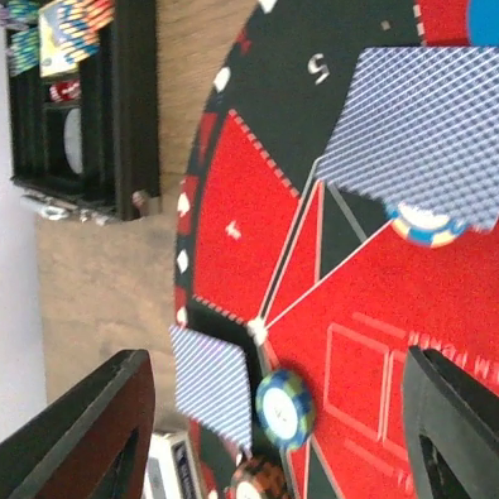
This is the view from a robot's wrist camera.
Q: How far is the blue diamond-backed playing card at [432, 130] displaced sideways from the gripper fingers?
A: For the blue diamond-backed playing card at [432, 130]: 6.0 cm right.
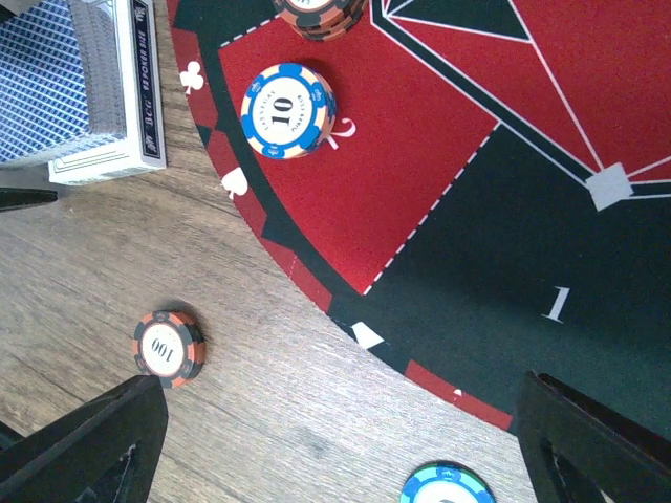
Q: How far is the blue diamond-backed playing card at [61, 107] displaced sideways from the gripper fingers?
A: For the blue diamond-backed playing card at [61, 107]: 12.7 cm left.
